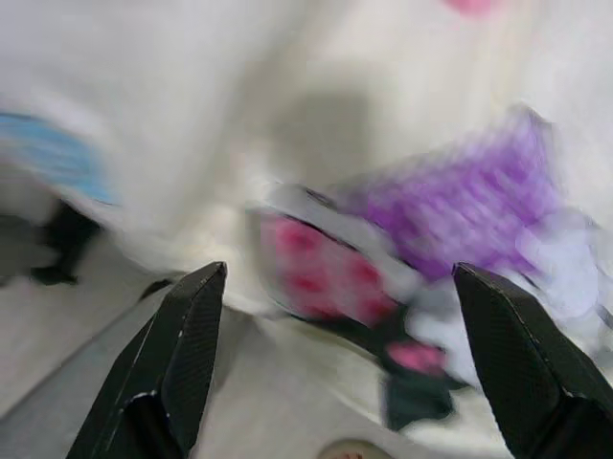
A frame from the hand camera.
Say the depth of the spot at [186, 360]. Give it in centimetres. Return JSON. -> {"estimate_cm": 7.9}
Say the depth of the spot at [504, 403]. Give it in centimetres. Return JSON. -> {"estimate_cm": 8.5}
Say the depth of the spot at [106, 384]. Give it in centimetres. Return JSON. -> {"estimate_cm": 7.0}
Say the depth of the spot at [265, 317]. Give it in centimetres. Return JSON. -> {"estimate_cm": 20.8}
Say the depth of the spot at [171, 411]. Give it in centimetres. Return JSON. -> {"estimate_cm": 7.1}
Say the depth of the spot at [156, 344]. Give it in centimetres. Return JSON. -> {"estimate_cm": 7.6}
i need the depth for the spot at [124, 444]
Give it in centimetres. Return JSON. -> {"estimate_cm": 6.4}
Between the spot at [265, 317] and the spot at [124, 444], how far is it (centimetres)? Return JSON. -> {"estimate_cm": 14.4}
